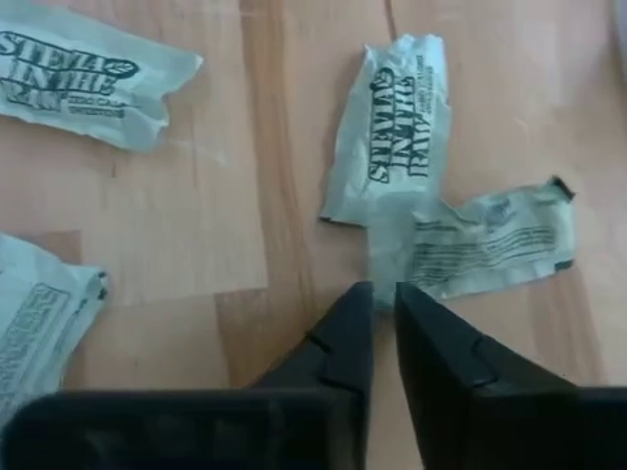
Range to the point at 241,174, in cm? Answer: 11.4 centimetres.
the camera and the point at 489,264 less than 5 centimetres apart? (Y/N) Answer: N.
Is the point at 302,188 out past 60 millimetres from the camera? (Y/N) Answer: Y.
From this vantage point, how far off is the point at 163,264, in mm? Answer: 108 millimetres.
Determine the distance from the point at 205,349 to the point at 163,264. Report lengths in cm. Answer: 2.3 centimetres.
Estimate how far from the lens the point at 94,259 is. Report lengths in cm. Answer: 10.8 centimetres.
